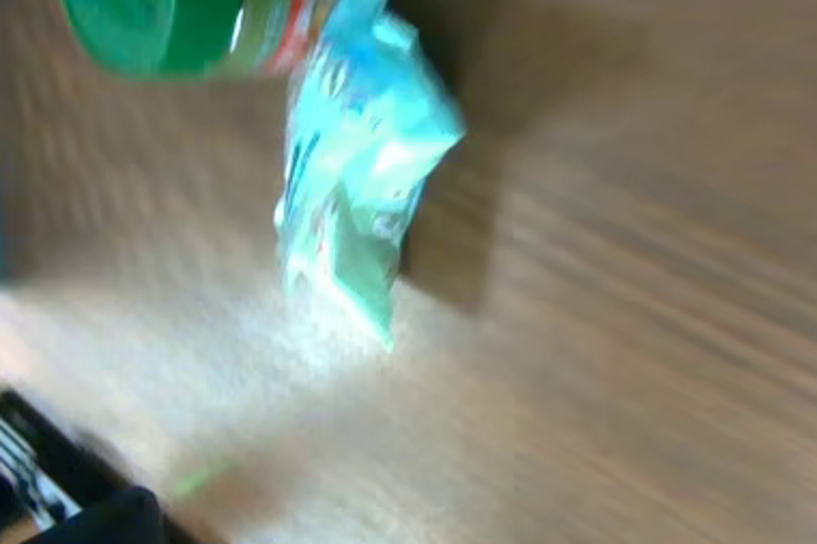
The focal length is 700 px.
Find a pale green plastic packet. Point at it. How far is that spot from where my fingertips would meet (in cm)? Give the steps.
Where the fingertips would meet: at (506, 529), depth ≈ 9.5 cm
Pale green plastic packet: at (373, 127), depth ≈ 23.0 cm
Forward = object depth − fingertip depth = 23.0 − 9.5 = 13.5 cm
Right of the fingertips ≈ -4.4 cm
Down from the fingertips ≈ -8.3 cm
Distance = √(forward² + right² + down²) = √(13.5² + (-4.4)² + (-8.3)²) = 16.4 cm
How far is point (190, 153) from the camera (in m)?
0.36
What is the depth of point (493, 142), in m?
0.26
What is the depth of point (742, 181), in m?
0.21
